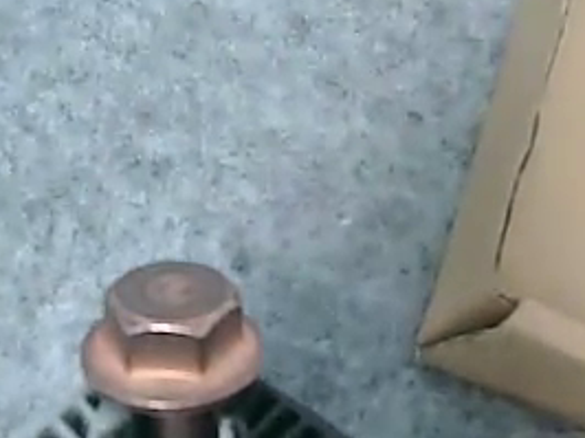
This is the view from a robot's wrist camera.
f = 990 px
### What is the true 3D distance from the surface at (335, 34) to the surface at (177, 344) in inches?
4.5 inches.

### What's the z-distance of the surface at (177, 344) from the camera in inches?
4.3 inches.

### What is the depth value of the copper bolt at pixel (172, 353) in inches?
4.3 inches.

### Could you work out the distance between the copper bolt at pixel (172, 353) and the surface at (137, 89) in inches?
3.8 inches.

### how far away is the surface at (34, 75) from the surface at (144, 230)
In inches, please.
1.5 inches.

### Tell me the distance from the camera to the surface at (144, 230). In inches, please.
7.3 inches.

